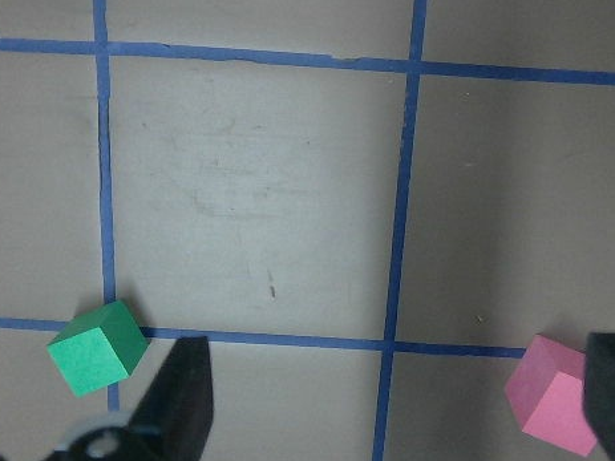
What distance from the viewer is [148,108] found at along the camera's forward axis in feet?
1.61

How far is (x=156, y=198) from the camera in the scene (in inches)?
20.25

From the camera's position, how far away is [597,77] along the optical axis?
18.00 inches

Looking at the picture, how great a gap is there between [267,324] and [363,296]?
86mm

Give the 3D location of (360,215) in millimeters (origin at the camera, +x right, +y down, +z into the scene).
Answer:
(44, -12, 506)

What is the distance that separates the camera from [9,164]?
0.51 metres

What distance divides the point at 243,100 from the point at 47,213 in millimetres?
189

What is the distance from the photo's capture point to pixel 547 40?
0.45m

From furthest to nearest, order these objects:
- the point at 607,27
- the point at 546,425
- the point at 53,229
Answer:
the point at 53,229, the point at 546,425, the point at 607,27

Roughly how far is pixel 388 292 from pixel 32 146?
1.022 feet

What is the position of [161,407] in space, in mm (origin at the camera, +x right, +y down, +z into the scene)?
(-26, 32, 117)

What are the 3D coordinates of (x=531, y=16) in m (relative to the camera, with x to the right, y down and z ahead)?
(0.168, -0.160, 0.447)

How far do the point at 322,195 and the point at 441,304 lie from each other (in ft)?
0.45

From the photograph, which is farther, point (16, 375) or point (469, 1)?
point (16, 375)

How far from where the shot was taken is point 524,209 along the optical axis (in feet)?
1.62

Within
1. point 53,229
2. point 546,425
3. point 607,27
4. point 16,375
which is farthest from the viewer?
point 16,375

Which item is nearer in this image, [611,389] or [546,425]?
[611,389]

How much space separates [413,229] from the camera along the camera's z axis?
50.6 centimetres

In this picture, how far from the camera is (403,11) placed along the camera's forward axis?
0.45m

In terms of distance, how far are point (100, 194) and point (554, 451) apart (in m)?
0.46

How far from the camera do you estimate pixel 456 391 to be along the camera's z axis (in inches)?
21.62

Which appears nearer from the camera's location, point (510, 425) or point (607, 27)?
point (607, 27)
